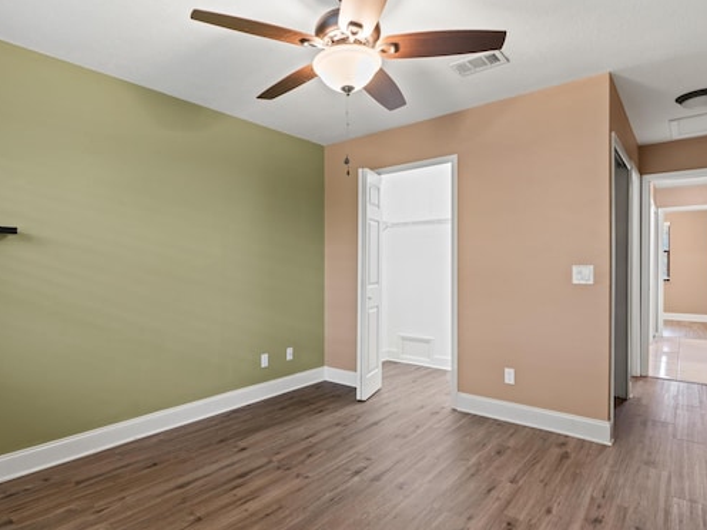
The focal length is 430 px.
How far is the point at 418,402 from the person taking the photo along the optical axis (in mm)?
3907

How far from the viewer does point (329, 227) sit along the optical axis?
15.3 feet

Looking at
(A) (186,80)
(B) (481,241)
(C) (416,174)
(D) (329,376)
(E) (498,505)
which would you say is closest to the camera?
(E) (498,505)

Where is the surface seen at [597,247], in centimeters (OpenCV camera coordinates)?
(171, -12, 309)

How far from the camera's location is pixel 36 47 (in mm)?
2542

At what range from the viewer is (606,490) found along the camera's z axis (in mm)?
2415

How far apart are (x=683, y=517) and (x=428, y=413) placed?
1.75 meters

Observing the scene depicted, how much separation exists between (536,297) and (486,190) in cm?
95

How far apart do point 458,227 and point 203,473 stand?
2709 mm

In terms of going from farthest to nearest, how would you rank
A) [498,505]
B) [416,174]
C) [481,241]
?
[416,174], [481,241], [498,505]

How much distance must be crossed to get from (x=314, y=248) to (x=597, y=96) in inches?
109

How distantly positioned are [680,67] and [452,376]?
274cm

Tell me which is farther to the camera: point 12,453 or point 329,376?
point 329,376

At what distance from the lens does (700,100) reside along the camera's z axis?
348cm

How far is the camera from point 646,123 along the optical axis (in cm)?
414

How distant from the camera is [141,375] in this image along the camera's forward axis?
10.0 ft

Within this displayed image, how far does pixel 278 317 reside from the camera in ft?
13.6

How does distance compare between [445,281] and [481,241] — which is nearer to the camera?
[481,241]

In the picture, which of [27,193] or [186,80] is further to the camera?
[186,80]

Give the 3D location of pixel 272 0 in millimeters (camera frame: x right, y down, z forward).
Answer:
(-413, -1339, 2183)

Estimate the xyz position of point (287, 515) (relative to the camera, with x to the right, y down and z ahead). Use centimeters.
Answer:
(-34, 126, 211)

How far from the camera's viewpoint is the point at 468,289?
3.68 metres

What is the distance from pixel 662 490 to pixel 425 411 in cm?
166
